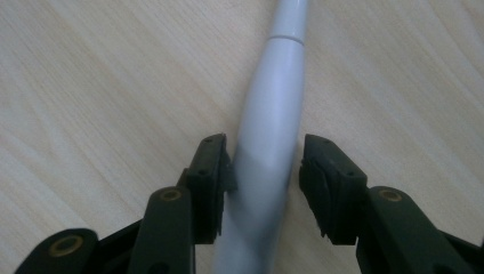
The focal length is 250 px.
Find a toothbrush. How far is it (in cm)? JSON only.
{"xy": [245, 242], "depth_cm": 9.4}
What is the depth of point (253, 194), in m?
0.091
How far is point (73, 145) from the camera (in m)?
0.121
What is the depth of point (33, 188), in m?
0.122
